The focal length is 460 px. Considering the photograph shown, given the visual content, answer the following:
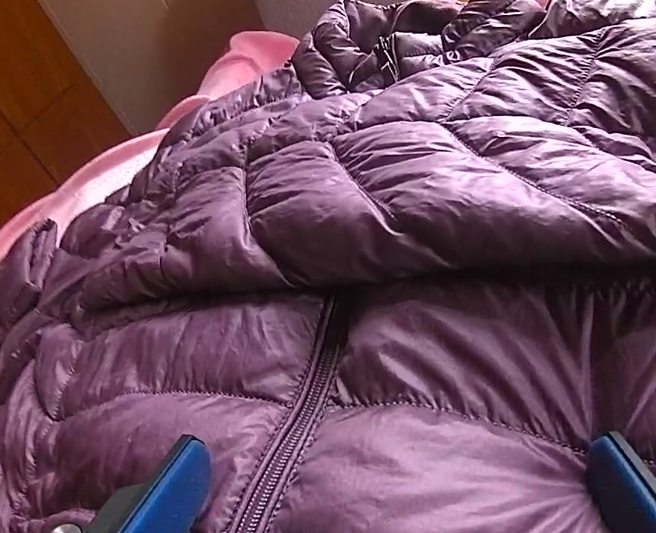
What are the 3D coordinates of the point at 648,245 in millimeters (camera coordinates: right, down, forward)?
(83, -8, 100)

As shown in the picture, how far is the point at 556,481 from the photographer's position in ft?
0.293

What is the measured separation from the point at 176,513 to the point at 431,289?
3.64 inches

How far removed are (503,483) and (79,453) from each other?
15.0 centimetres

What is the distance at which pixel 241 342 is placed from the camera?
152 mm

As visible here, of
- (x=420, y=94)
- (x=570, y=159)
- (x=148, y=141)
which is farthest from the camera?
(x=148, y=141)

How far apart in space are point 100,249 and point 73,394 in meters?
0.111

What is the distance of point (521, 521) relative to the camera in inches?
3.24

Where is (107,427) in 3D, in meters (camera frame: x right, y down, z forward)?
(-0.084, 0.056, 0.149)

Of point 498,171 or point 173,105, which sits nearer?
point 498,171

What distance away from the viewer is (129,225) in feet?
0.853

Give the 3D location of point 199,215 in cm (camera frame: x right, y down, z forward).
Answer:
(-5.7, -2.3, 19.7)

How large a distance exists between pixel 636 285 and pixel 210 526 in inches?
5.18

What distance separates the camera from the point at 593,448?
8.8cm

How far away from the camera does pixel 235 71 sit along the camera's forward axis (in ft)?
2.631

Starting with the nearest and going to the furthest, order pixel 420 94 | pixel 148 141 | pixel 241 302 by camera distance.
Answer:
pixel 241 302
pixel 420 94
pixel 148 141

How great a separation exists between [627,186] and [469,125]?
73 millimetres

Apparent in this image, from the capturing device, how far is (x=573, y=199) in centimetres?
11.5

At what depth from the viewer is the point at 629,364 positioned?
96 mm

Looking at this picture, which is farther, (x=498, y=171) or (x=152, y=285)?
(x=152, y=285)

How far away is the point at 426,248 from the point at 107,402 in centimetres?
13.5

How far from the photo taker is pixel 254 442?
12.3 centimetres

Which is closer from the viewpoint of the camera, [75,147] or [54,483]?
[54,483]
